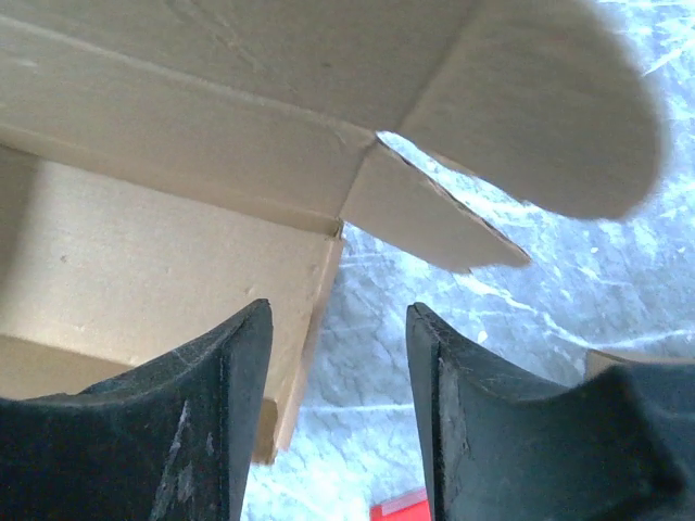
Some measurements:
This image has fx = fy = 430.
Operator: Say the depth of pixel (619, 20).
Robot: about 22.9 centimetres
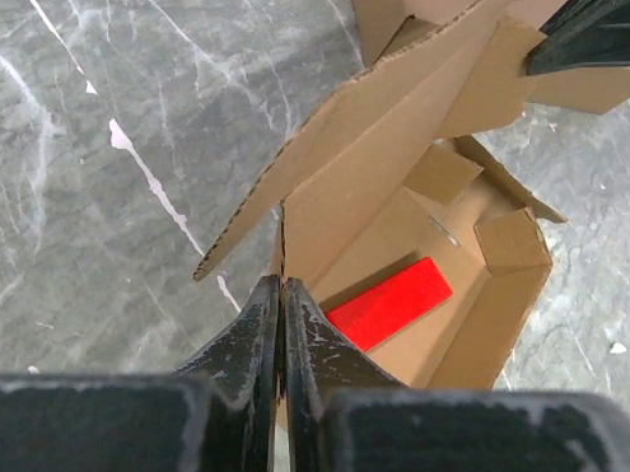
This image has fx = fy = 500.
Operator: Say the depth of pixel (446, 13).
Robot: about 35.2 centimetres
